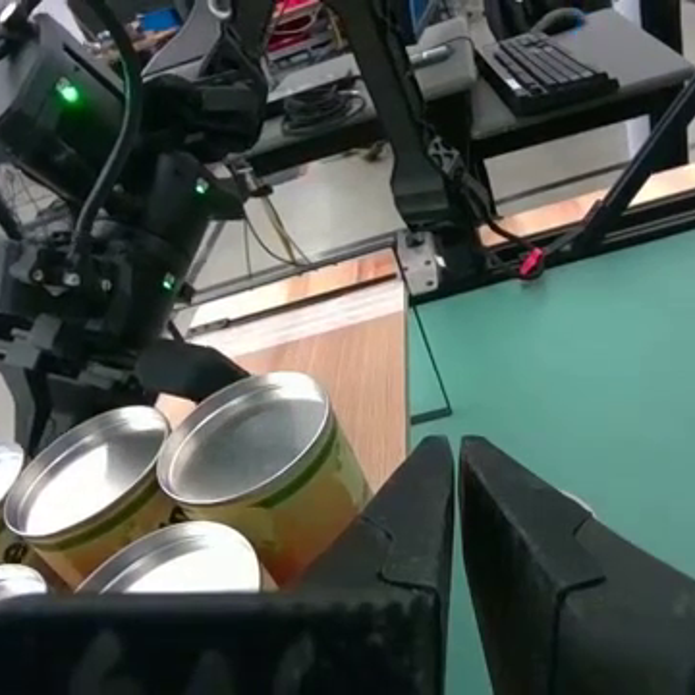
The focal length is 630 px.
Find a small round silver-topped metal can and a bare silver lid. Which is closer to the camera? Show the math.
Small round silver-topped metal can: pixel (195, 556), depth ≈ 18.5 cm
Bare silver lid: pixel (240, 444), depth ≈ 22.7 cm
Comparison: 18.5 < 22.7
Answer: small round silver-topped metal can
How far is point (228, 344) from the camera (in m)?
0.499
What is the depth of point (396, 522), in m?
0.072
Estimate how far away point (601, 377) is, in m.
0.555
